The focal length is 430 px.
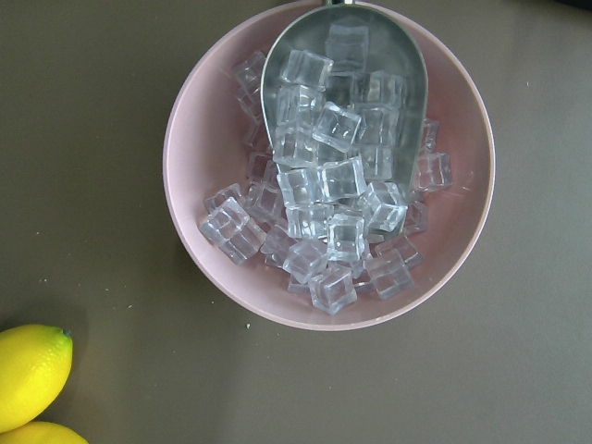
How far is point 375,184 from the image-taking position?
26.6 centimetres

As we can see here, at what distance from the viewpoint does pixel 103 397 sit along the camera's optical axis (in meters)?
0.352

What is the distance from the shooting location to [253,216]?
29.9cm

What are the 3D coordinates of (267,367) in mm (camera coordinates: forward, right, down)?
(352, -24, 121)

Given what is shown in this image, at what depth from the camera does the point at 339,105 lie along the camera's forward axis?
0.890 ft

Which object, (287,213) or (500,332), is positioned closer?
(287,213)

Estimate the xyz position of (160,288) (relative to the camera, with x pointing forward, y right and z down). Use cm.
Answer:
(35.3, -11.3, 5.6)

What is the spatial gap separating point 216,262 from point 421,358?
0.630 feet

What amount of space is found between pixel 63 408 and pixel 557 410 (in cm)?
40.8

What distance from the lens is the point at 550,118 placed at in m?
0.353

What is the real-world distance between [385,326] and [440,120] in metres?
0.168

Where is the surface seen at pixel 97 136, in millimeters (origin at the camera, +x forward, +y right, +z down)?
(354, -165, -70)

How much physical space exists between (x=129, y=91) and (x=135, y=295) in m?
0.169

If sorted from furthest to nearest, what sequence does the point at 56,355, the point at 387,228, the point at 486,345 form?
the point at 486,345
the point at 56,355
the point at 387,228

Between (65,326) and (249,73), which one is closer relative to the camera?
(249,73)

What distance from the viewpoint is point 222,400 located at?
0.352 metres

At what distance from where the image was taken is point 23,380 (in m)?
0.302

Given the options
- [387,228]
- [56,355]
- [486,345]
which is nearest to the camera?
[387,228]

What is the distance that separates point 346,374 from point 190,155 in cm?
21.4

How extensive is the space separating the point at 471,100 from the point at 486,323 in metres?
0.188

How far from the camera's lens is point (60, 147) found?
354 mm

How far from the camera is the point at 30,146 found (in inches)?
13.95

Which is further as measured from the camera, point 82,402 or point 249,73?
point 82,402
